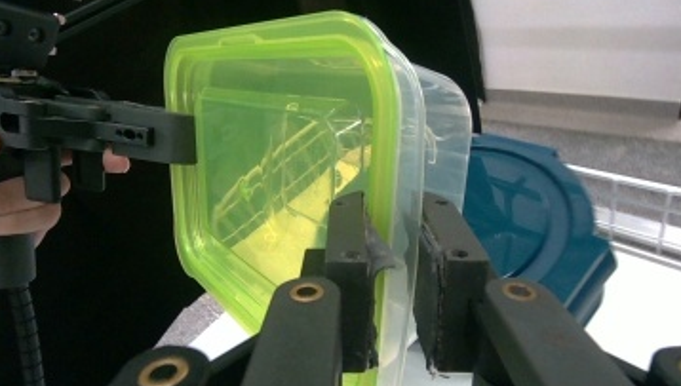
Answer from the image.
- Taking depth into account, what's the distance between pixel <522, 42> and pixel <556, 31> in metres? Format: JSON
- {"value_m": 0.14}
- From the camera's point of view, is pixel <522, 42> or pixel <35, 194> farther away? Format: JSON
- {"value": "pixel <522, 42>"}
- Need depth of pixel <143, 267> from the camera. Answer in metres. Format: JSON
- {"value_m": 1.15}
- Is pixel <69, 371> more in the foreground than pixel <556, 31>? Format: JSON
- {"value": true}
